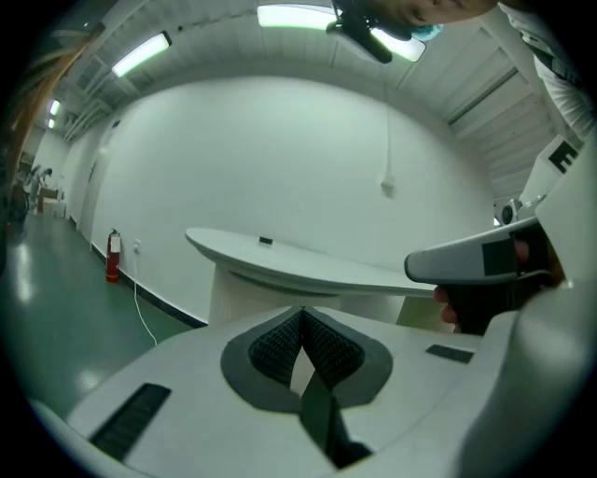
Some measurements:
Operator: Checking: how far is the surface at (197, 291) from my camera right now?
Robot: About 791 millimeters.
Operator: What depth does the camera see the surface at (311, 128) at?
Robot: About 850 millimeters.
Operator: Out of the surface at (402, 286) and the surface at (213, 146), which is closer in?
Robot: The surface at (402, 286).
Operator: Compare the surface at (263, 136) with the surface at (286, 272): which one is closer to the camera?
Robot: The surface at (286, 272).
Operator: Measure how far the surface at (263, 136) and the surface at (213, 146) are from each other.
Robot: About 378 millimeters.
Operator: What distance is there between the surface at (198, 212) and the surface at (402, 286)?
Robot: About 1088 millimeters.
